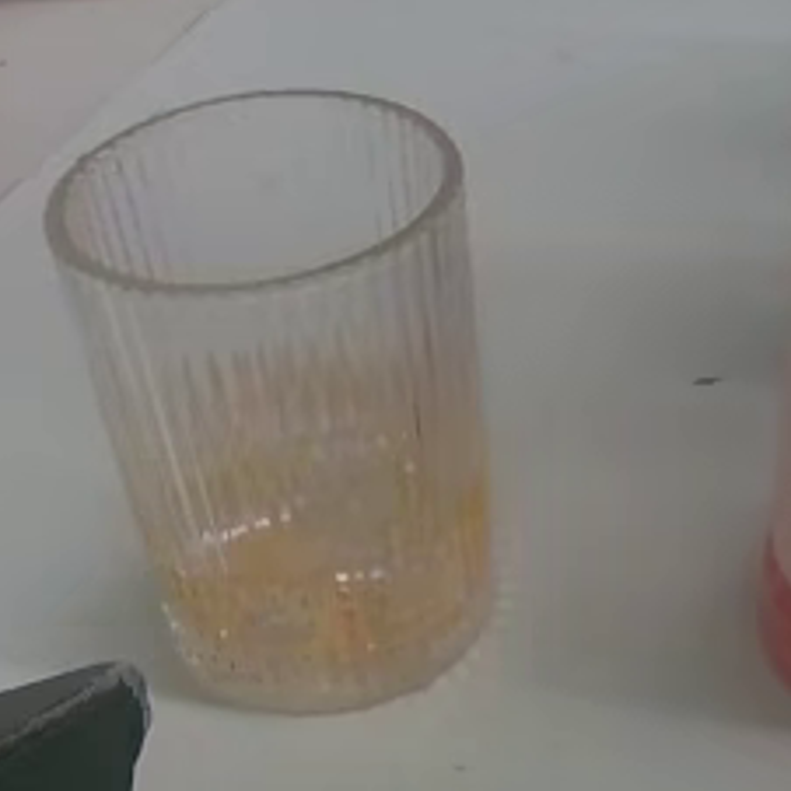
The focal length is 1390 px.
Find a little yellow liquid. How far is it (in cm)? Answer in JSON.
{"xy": [306, 575], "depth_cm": 24.5}
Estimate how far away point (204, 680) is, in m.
0.269
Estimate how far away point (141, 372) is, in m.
0.220
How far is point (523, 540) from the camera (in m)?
0.310
